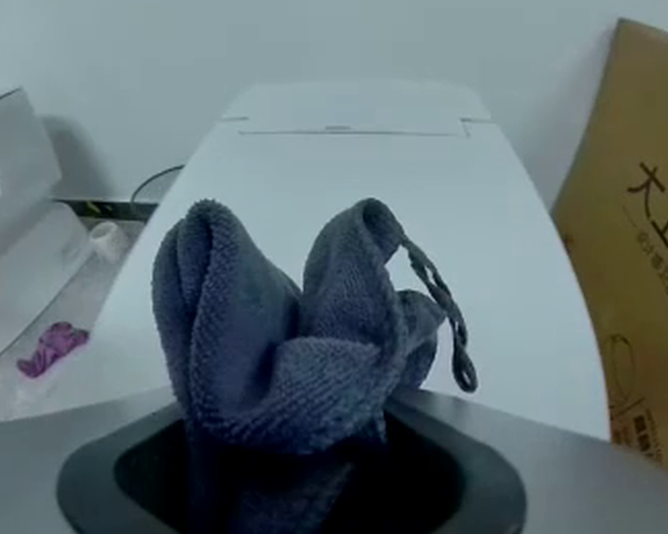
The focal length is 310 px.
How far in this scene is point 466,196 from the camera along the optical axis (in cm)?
28.5

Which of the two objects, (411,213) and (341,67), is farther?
(341,67)

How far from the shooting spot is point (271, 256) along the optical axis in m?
0.247

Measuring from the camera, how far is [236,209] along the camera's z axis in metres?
0.283

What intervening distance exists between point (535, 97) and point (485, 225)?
519 mm

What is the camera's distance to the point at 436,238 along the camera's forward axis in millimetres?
255

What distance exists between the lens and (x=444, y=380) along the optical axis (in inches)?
7.28

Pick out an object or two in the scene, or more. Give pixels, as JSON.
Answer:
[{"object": "dark blue knitted cloth", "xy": [287, 345]}]

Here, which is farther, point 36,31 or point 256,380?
point 36,31

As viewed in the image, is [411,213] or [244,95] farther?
[244,95]

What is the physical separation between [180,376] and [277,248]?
187 millimetres

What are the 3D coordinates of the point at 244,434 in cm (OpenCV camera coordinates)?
(-1.9, 3.7, 6.3)

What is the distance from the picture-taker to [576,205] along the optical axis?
63.5cm

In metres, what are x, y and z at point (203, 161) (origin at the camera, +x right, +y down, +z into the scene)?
(-0.156, -0.125, 0.337)

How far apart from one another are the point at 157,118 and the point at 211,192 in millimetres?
615

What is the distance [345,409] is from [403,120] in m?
0.395

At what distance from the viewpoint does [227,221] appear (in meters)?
0.078

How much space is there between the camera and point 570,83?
51.1 cm
